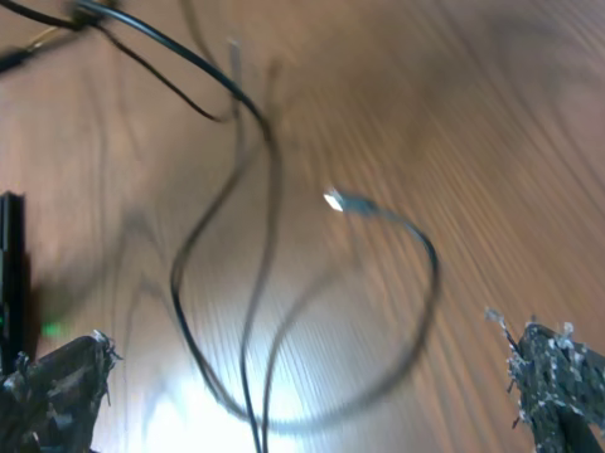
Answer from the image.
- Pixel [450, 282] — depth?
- roughly 34.0 cm
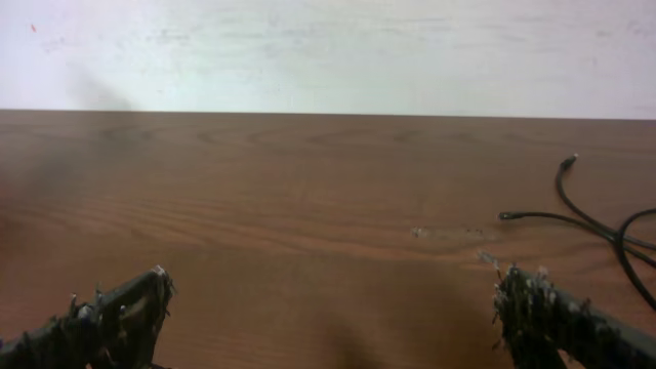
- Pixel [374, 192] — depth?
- roughly 40.2 cm
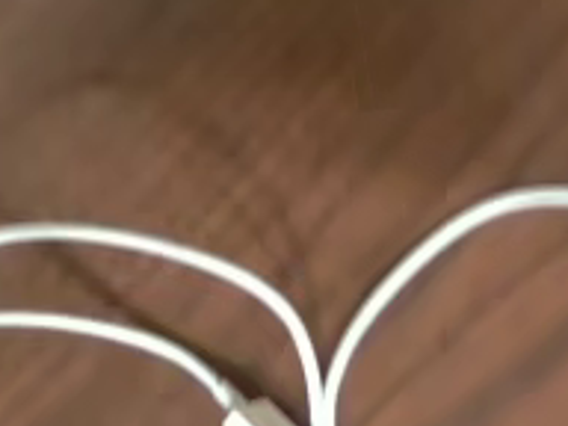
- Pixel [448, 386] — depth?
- roughly 20.9 cm
